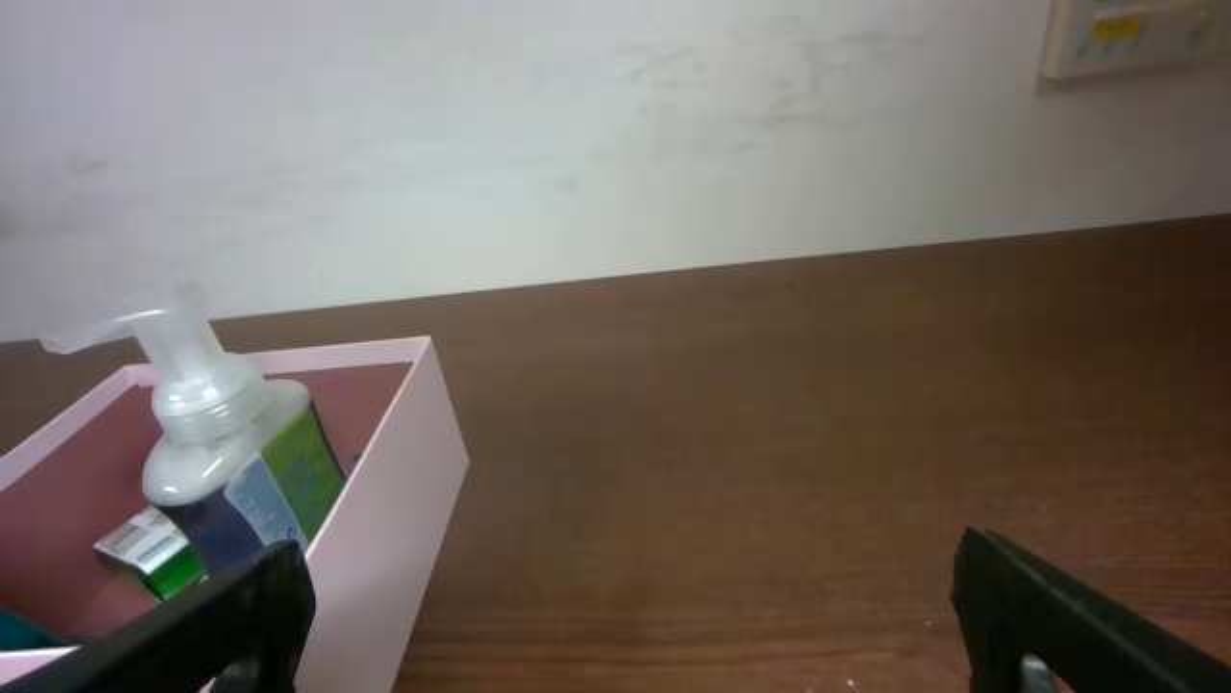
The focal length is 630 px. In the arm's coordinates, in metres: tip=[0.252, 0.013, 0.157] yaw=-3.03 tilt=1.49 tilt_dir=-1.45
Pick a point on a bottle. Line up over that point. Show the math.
Bottle: at (241, 478)
Where the gripper would land: below the image
Gap right in the image: about -0.165 m
Gap up in the image: about 0.130 m
Image right, in the arm's axes = (cos(yaw), sin(yaw)) = (cos(-3.03), sin(-3.03)) = (-0.994, -0.111)
Image up, in the arm's axes = (-sin(yaw), cos(yaw)) = (0.111, -0.994)
Move = gap right * image right + gap up * image up = -0.165 * (-0.994, -0.111) + 0.130 * (0.111, -0.994) = (0.178, -0.111) m
Goal = tip + move = (0.252, 0.013) + (0.178, -0.111) = (0.430, -0.098) m
Length of the move = sqrt(0.178^2 + (-0.111)^2) = 0.210 m
Lined up to begin with (within 0.02 m)? 0.210 >= 0.02, so no
